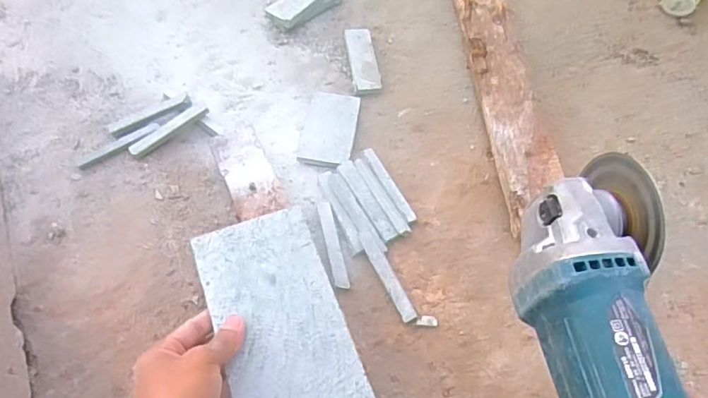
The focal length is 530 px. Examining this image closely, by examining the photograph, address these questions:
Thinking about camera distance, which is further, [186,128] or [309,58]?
[309,58]

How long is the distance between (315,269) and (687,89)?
525 millimetres

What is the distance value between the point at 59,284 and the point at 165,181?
150mm

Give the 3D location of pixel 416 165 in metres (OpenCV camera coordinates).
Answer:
(0.071, -0.038, 0.608)

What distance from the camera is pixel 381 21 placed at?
2.380 ft

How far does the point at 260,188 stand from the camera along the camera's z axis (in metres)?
0.54

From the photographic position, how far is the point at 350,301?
53.1 cm

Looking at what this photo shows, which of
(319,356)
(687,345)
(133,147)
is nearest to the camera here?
(319,356)

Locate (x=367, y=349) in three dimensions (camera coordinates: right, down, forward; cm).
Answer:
(1.2, 14.3, 50.6)

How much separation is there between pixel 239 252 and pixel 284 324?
76mm

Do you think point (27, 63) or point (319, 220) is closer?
point (319, 220)

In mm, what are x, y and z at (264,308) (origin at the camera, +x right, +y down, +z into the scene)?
(-73, 89, 437)

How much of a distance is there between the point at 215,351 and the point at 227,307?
0.06 metres

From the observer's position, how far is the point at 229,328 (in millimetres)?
416

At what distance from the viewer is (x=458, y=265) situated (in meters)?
0.55

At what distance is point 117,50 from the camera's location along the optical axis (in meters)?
0.70

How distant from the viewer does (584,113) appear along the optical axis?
63.9 centimetres

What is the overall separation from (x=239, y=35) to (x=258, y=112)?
0.13 meters

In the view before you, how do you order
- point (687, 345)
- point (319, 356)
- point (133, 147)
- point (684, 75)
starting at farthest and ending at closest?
point (684, 75) → point (133, 147) → point (687, 345) → point (319, 356)

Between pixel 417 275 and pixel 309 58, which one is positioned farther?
pixel 309 58

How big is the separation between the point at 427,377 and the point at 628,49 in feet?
1.64

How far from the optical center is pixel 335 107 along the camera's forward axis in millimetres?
635

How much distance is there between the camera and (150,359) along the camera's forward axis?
1.240 feet
